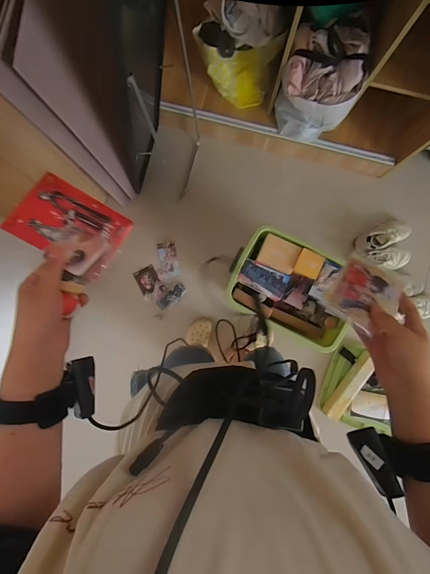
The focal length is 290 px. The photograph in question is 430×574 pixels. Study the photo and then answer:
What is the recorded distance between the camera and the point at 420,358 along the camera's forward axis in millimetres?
330

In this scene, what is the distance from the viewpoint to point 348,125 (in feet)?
4.159

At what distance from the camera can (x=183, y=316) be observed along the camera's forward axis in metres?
1.556

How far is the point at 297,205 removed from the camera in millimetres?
1427

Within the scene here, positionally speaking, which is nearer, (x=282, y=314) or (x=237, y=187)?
(x=282, y=314)

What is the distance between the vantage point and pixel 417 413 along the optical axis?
1.048ft

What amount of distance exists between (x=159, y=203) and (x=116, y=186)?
0.277 metres

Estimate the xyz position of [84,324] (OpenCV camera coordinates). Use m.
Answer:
(-0.590, 0.169, 1.308)

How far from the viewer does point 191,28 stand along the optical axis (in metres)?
1.084

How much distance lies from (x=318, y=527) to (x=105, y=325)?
4.290 ft

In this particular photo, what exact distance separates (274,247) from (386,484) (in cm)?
86.4

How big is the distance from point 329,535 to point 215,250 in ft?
4.678

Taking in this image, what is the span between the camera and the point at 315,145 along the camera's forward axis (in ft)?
4.173

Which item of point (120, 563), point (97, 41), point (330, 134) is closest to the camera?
point (120, 563)

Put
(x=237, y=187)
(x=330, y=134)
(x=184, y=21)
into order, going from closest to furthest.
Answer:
1. (x=184, y=21)
2. (x=330, y=134)
3. (x=237, y=187)

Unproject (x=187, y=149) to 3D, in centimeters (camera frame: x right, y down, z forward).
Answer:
(-12.7, -64.4, 135.6)

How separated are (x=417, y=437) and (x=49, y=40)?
3.356 feet

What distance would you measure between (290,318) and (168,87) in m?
1.093

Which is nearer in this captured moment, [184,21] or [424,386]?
[424,386]

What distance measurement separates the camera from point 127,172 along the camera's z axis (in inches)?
46.02

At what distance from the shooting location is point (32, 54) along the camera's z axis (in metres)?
0.630

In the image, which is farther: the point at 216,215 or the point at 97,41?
the point at 216,215

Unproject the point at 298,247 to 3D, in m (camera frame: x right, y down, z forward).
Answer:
(0.314, -0.146, 1.088)
